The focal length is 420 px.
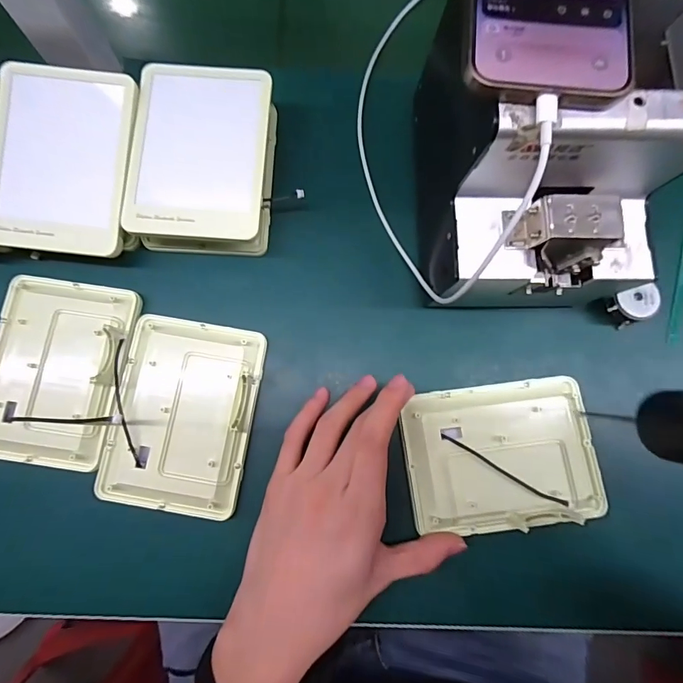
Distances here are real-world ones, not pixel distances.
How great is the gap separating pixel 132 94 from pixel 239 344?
0.661 feet

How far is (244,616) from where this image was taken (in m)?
0.264

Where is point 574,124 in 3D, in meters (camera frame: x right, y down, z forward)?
(0.112, -0.105, 0.204)

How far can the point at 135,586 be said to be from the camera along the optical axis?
2.325 ft

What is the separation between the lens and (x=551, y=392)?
319mm

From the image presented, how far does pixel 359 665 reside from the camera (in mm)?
382

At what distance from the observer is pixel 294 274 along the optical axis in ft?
1.113

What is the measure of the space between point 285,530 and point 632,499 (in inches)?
9.25

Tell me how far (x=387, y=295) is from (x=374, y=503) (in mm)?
159

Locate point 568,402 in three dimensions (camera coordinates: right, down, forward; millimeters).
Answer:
(163, 43, 316)

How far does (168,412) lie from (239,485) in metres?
0.073

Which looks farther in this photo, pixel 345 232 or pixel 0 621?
pixel 0 621

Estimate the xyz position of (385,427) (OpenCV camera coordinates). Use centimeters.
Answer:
(2.6, 5.3, 26.3)

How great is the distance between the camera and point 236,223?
0.291m

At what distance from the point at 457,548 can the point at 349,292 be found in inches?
7.81

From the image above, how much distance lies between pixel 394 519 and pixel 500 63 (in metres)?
0.285

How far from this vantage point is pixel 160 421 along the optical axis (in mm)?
288

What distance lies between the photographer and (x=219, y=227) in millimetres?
292

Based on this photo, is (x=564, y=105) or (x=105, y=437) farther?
(x=105, y=437)

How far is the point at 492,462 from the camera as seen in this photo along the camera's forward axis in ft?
1.008

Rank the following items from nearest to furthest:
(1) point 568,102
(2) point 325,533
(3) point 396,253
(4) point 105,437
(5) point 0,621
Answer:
(1) point 568,102 < (2) point 325,533 < (4) point 105,437 < (3) point 396,253 < (5) point 0,621

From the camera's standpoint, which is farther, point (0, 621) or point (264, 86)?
point (0, 621)

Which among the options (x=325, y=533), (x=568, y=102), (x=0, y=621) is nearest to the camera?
(x=568, y=102)
